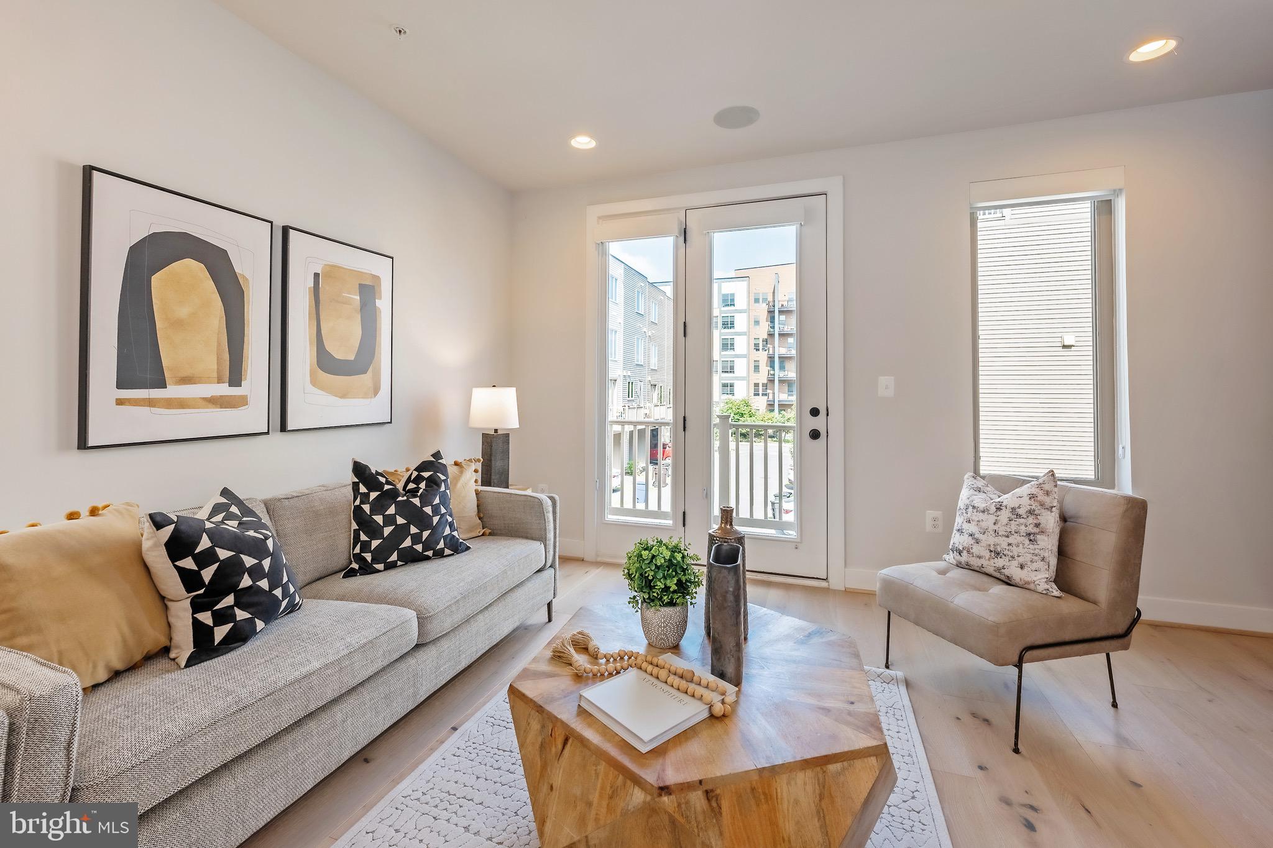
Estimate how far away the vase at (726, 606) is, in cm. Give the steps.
Endpoints: (727, 542), (727, 682)
True size ≈ 40.0 cm
Size in pixels = 682 - 542 = 140 px
Focal length ≈ 490 px
Depth = focal length * true size / size in pixels = 490 * 40.0 / 140 = 140.0 cm
